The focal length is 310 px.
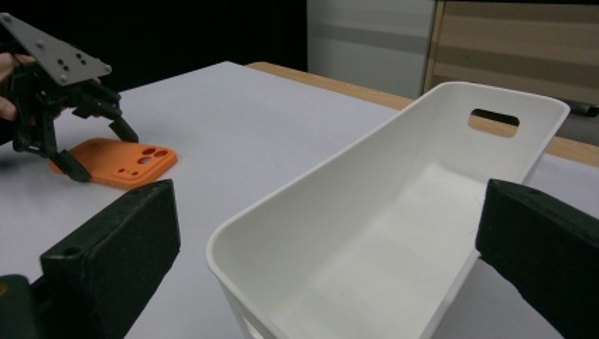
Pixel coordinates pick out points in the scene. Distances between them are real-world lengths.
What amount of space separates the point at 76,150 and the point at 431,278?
1.428 feet

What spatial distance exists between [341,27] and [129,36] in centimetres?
102.1

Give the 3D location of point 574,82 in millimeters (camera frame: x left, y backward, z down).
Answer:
(-983, -1084, -312)

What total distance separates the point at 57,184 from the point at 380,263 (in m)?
0.366

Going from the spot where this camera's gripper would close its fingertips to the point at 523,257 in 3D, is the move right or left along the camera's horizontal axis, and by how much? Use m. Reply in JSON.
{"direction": "right", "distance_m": 0.048}

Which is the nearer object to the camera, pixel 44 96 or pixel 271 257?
pixel 271 257

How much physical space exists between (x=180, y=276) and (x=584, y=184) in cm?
38.2

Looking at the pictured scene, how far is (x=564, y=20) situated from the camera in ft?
3.408

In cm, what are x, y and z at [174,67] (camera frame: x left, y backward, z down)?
(46.9, -115.9, -39.2)

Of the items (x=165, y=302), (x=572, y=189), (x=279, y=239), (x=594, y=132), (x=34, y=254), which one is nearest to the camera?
(x=279, y=239)

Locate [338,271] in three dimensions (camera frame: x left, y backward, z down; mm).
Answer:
(-30, -230, 76)

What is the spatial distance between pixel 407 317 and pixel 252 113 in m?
0.369

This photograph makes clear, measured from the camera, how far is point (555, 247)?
67 mm

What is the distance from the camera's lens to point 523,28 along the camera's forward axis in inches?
44.28

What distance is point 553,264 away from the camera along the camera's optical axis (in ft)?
0.225

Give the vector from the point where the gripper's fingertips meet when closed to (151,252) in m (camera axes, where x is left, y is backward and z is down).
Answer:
(0.045, 0.037, 0.012)

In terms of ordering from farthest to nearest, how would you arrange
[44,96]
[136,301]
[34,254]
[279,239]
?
[44,96], [34,254], [279,239], [136,301]

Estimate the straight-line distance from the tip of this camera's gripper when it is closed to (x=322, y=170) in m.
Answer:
0.076

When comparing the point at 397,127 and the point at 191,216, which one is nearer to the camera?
the point at 397,127

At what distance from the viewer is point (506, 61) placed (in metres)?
1.202

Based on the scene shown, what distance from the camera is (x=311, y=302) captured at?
0.210 m

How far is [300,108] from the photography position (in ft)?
1.606

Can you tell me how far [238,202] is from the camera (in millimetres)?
307

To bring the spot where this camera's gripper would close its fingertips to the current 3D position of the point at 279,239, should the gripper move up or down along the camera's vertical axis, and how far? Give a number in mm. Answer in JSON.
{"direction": "down", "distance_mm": 33}

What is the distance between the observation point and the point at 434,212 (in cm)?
27.6

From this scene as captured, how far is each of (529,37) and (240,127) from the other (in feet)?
4.038
